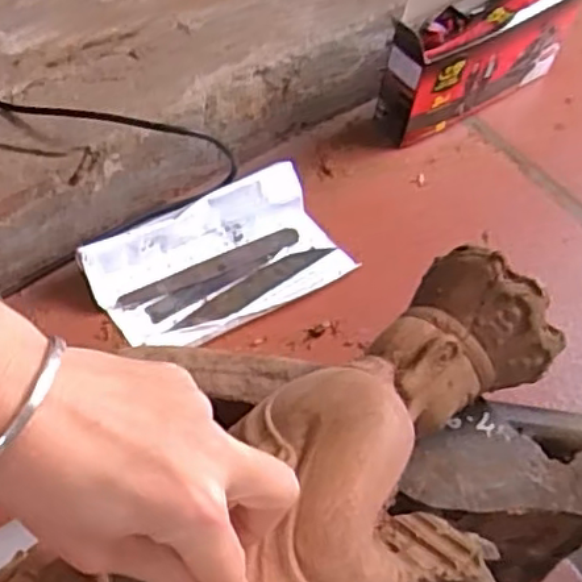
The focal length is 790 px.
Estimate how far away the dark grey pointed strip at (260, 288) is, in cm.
70.3
